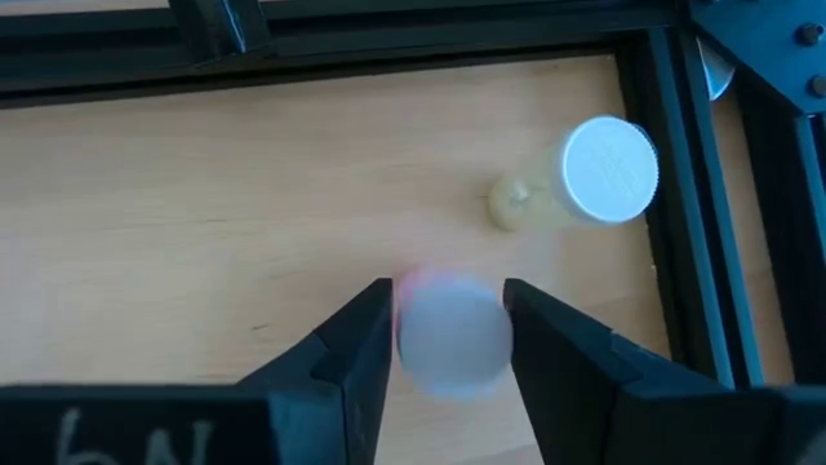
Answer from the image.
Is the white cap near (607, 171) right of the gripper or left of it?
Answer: Pretty sure it's right.
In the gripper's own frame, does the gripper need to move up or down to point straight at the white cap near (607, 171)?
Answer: Go up.
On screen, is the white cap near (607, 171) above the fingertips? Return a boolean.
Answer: True.
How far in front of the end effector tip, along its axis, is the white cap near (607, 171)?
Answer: 0.6 cm or so.
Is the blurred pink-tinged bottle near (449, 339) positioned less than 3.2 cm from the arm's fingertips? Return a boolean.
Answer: True
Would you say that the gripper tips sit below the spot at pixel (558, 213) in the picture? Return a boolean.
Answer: True.
